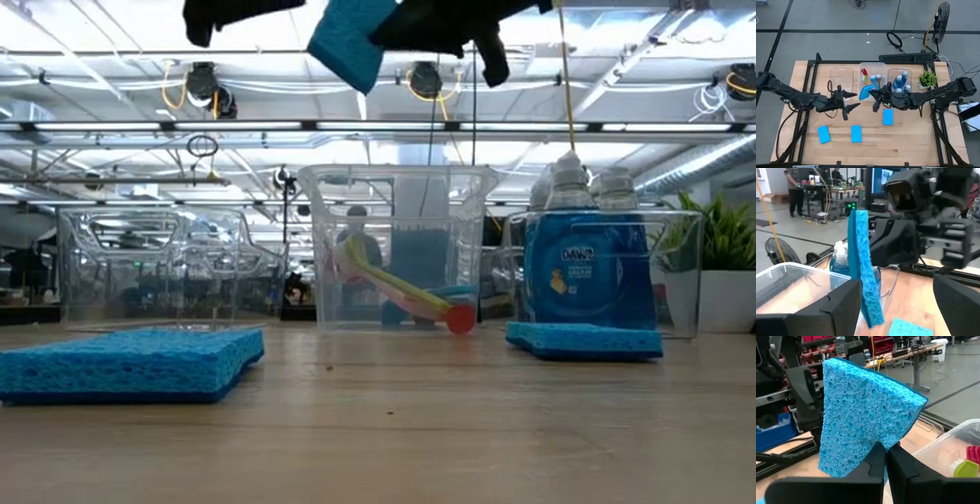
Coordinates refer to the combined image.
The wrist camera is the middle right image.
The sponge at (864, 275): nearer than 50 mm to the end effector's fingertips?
yes

